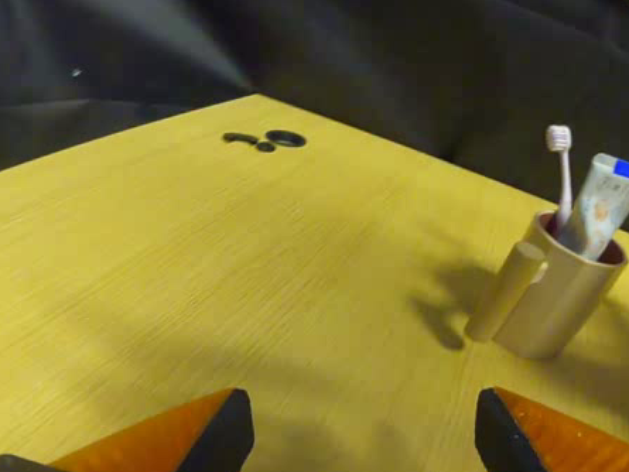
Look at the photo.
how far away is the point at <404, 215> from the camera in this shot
424 mm
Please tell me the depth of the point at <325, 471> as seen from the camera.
189 mm
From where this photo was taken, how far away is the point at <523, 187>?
543 mm
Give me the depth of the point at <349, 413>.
223 mm
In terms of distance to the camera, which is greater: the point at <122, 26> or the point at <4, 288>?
The point at <122, 26>
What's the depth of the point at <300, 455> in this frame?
195 mm
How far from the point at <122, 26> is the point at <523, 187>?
644 mm
